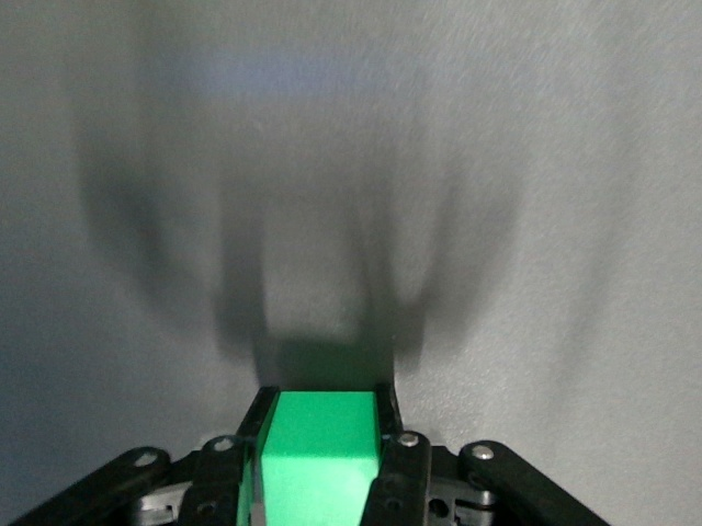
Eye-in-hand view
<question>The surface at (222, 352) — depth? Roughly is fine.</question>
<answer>roughly 15 cm</answer>
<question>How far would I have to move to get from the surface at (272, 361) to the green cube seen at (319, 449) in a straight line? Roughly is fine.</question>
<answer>roughly 4 cm</answer>
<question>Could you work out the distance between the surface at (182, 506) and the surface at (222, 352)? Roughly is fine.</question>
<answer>roughly 7 cm</answer>
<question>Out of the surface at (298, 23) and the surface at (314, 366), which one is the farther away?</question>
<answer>the surface at (314, 366)</answer>
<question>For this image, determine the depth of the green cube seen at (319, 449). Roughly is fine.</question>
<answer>roughly 12 cm</answer>
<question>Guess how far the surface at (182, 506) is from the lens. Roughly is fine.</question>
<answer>roughly 9 cm</answer>
